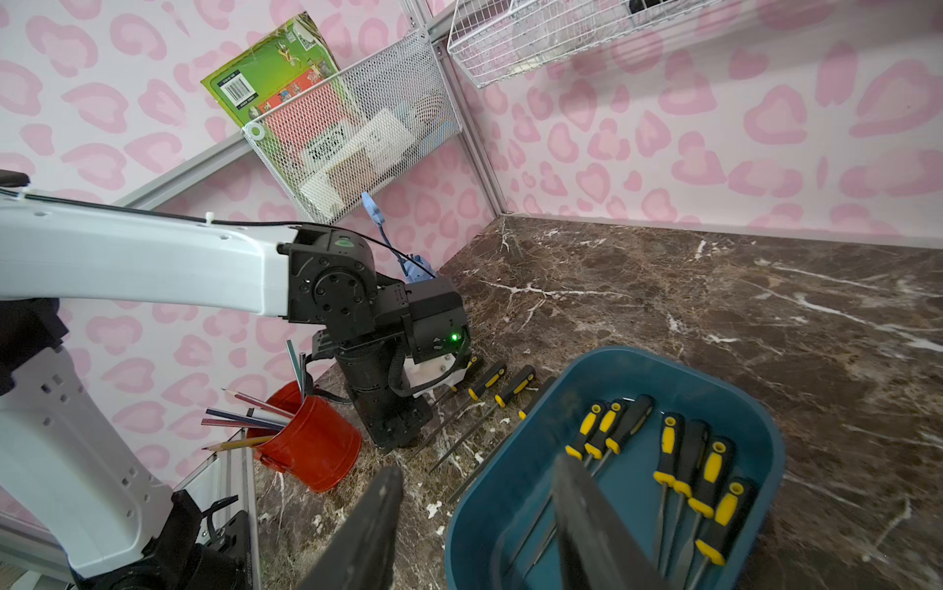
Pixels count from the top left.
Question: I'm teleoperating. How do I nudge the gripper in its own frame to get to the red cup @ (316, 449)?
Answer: 20.3 cm to the left, 26.8 cm down, 23.6 cm forward

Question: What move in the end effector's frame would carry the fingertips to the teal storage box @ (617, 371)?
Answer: 14.6 cm to the right, 12.8 cm down, 20.9 cm forward

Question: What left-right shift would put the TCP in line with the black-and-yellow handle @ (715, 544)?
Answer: 17.0 cm to the right

